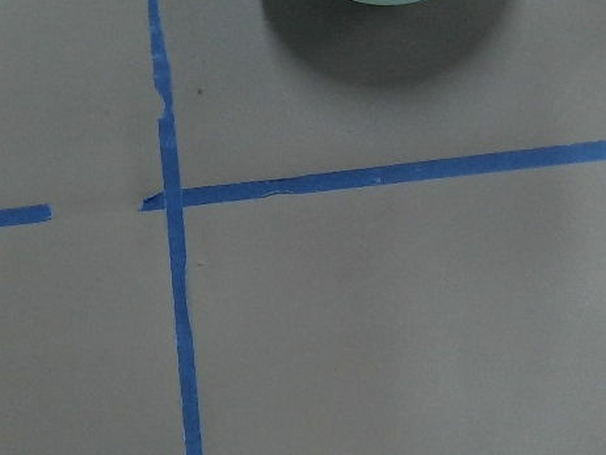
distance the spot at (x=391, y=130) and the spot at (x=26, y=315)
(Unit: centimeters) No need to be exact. roughly 23 cm
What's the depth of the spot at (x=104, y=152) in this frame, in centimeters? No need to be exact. roughly 35 cm
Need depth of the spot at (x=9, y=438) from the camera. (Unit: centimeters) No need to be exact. roughly 35 cm
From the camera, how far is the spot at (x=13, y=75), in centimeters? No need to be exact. roughly 35 cm
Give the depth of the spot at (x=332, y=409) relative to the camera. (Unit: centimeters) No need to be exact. roughly 32 cm
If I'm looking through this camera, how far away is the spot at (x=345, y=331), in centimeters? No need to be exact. roughly 32 cm
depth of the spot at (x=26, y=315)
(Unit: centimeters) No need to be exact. roughly 35 cm
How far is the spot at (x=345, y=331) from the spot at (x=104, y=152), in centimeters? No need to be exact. roughly 17 cm
